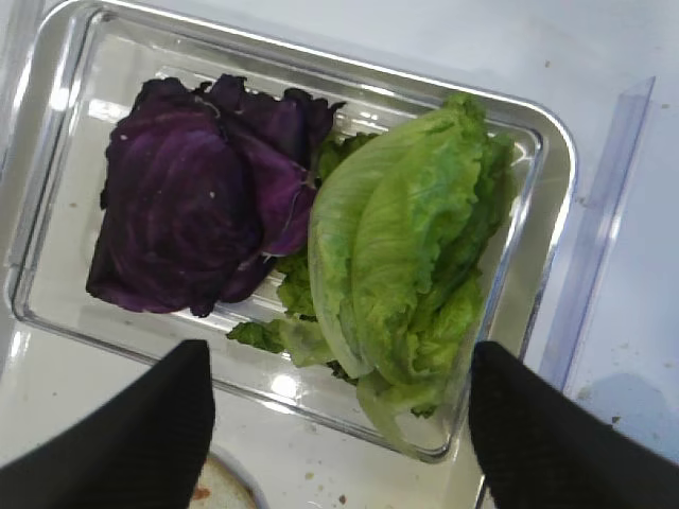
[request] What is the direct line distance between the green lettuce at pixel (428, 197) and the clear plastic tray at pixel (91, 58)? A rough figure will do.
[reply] 20 centimeters
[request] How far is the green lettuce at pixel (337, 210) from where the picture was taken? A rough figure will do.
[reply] 21 centimeters
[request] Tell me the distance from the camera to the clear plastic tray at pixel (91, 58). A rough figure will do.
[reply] 27 centimeters
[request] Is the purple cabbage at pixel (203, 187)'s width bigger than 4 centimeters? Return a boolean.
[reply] True
